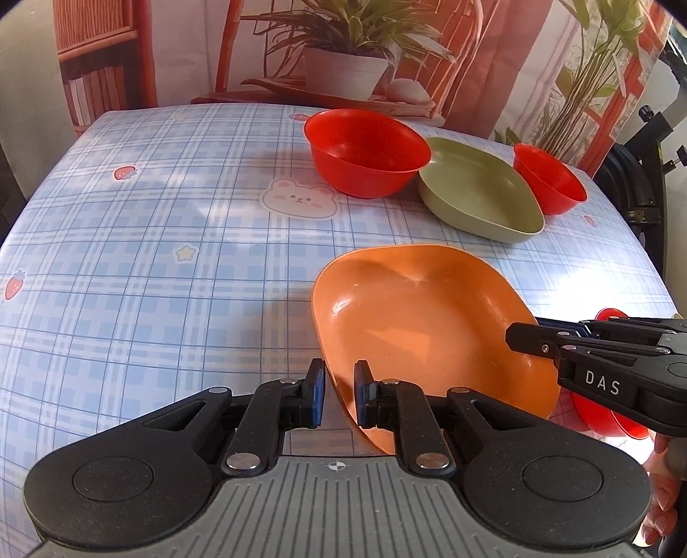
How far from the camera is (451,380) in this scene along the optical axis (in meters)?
0.193

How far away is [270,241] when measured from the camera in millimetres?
247

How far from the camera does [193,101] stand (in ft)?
1.474

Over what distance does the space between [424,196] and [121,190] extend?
29.5cm

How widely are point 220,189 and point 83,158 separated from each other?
8.58 inches

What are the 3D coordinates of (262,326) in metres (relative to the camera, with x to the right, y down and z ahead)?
(-0.048, 0.023, 0.206)

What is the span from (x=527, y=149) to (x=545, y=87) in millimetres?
301

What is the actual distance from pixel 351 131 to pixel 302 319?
0.208m

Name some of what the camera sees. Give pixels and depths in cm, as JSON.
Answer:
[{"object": "orange plate", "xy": [421, 326], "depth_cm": 21.2}, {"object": "bench", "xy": [150, 258], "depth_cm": 21.9}]

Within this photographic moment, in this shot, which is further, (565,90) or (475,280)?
(565,90)

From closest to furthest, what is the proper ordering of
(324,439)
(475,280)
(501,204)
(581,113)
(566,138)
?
(324,439)
(475,280)
(501,204)
(581,113)
(566,138)

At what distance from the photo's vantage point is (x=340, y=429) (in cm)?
17.8

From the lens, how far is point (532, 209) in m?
0.303

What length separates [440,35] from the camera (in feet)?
1.283

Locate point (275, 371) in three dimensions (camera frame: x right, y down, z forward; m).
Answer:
(-0.037, 0.050, 0.191)

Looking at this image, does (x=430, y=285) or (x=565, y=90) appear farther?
(x=565, y=90)

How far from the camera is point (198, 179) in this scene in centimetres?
27.6

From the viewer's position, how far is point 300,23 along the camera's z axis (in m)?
0.363
